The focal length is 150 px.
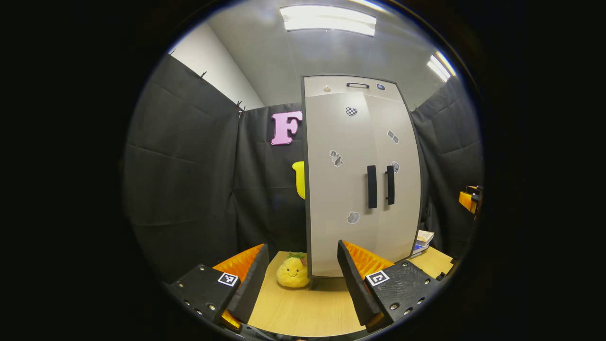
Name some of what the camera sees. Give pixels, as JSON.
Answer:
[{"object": "tall pale shoe cabinet", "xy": [360, 175]}, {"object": "table", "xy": [307, 308]}, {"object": "yellow plush toy", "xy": [293, 271]}]

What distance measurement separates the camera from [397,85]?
0.539 m

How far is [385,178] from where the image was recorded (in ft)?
1.668

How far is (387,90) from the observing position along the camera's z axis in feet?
1.777
